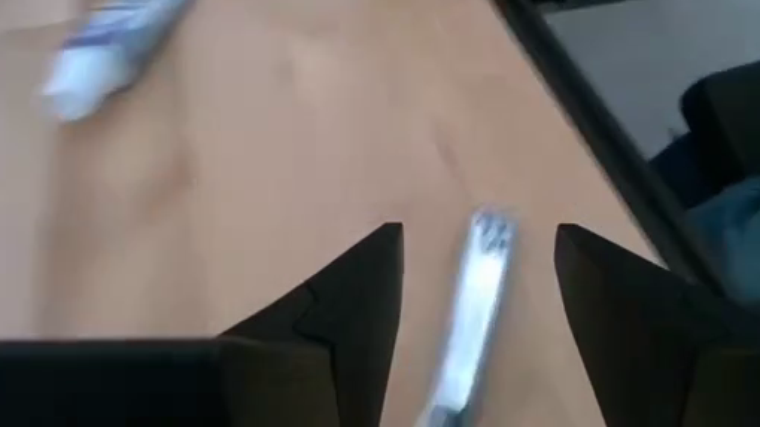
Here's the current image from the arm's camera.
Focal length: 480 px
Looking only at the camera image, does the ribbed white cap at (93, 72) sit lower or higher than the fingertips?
Higher.

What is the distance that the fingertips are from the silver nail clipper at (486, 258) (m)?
0.06m.

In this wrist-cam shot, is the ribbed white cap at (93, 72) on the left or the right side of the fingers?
Left.

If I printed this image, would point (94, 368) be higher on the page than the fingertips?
No.

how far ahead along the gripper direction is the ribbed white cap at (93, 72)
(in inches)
4in.

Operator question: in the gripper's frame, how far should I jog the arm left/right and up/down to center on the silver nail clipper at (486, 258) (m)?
Right 0.01m, down 0.03m.

